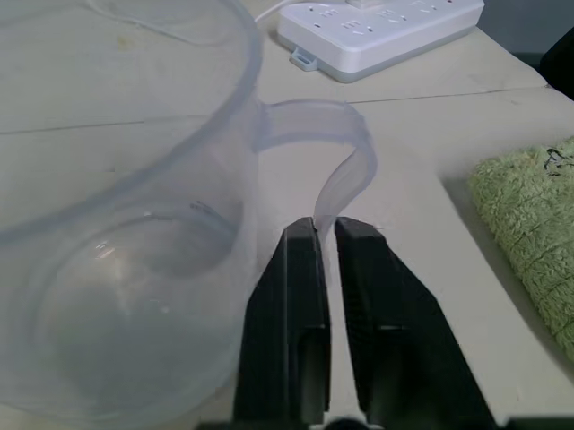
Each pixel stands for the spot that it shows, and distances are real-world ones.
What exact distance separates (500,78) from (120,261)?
32.2cm

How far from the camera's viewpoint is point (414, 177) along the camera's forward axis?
203 mm

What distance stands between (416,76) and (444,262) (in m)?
0.182

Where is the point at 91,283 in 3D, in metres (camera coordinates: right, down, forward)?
(-0.079, 0.028, 0.143)

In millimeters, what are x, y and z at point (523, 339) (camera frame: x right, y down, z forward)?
(99, 51, 144)

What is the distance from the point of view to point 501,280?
16.2 centimetres

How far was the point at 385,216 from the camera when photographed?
0.595 ft

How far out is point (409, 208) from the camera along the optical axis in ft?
0.615

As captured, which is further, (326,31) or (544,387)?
(326,31)

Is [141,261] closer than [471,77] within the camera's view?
Yes

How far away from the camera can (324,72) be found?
27.4 centimetres

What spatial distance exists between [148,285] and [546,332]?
0.548 feet

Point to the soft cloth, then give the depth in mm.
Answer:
(529, 231), 152 mm

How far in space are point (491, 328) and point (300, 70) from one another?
0.216 m

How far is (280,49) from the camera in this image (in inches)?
11.43

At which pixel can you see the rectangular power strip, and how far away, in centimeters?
(381, 21), 29.6 centimeters

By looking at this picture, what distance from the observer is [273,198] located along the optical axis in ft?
0.570

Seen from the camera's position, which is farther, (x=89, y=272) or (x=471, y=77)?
(x=471, y=77)

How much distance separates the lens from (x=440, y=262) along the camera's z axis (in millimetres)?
166
